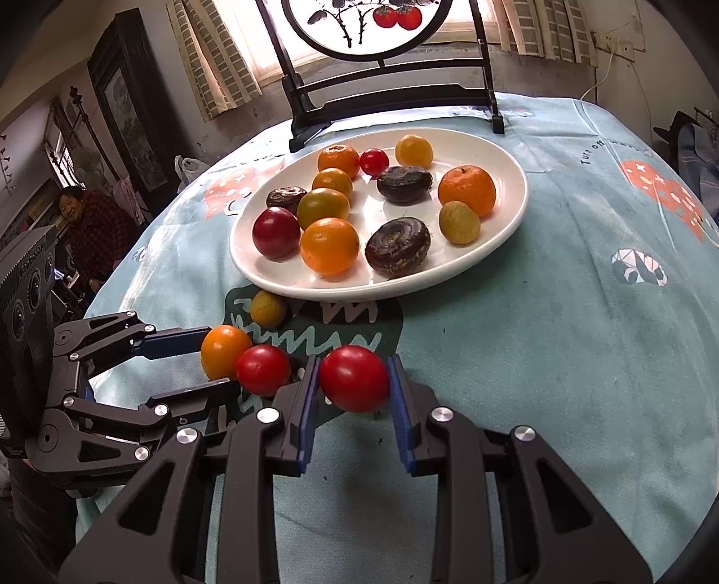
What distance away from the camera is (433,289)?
0.549 feet

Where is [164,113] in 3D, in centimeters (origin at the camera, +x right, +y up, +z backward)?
(-108.5, 101.7, -103.1)

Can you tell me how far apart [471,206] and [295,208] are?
0.158 metres

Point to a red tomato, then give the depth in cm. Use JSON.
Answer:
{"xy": [355, 378], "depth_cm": 10.5}

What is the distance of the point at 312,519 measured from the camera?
9.9cm

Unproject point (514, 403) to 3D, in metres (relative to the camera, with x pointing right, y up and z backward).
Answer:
(0.077, -0.053, -0.110)

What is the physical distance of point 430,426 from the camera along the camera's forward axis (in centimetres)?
7.5

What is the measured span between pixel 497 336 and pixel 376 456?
89 mm

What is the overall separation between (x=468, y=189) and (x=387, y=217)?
0.074 meters

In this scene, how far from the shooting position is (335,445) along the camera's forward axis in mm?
124

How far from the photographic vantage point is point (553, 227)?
167 mm

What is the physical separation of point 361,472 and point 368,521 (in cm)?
2.6

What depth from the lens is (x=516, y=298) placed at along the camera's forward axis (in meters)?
0.145

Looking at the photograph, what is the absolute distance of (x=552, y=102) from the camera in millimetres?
361

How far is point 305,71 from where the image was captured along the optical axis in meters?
0.865

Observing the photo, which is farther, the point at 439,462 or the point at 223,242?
the point at 223,242

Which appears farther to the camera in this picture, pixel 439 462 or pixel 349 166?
pixel 349 166
